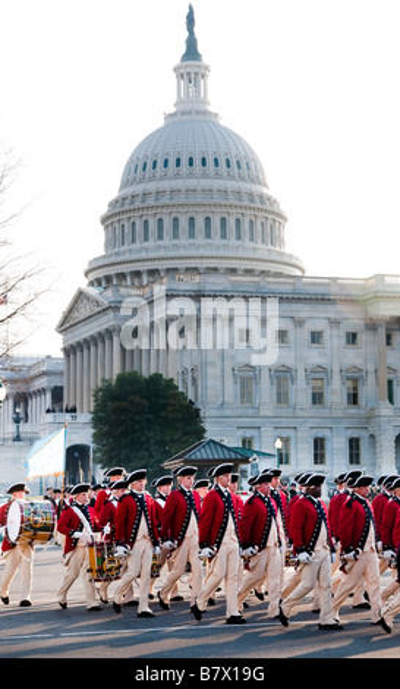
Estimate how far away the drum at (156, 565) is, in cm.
2304.7
